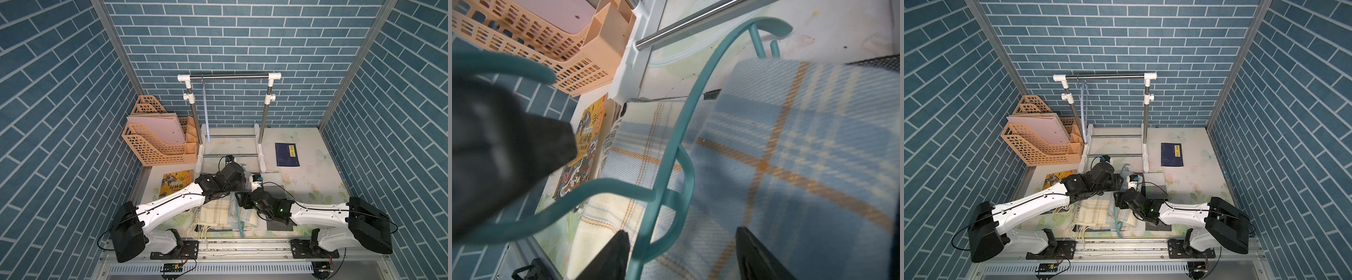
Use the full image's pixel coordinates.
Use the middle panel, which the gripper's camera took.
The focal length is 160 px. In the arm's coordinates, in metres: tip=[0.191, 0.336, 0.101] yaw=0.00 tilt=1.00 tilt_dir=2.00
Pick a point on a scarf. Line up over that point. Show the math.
Scarf: pixel (791, 146)
Going straight down, the gripper lands at: (679, 235)
Error right in the picture ≈ 0.069 m
Error up in the picture ≈ 0.053 m
Picture right, in the arm's axes = (cos(yaw), sin(yaw)) = (cos(0.00), sin(0.00)) = (1.000, 0.000)
Picture up, in the arm's axes = (-sin(yaw), cos(yaw)) = (0.000, 1.000)
Move = error right × picture right + error up × picture up = 0.069 × (1.000, 0.000) + 0.053 × (0.000, 1.000) = (0.069, 0.053) m
Target = tip + move = (0.191, 0.336) + (0.069, 0.053) = (0.260, 0.389) m
Distance to move = √(0.069² + 0.053²) = 0.087 m
Lined up to begin with (within 0.02 m)? 0.087 ≥ 0.02, so no
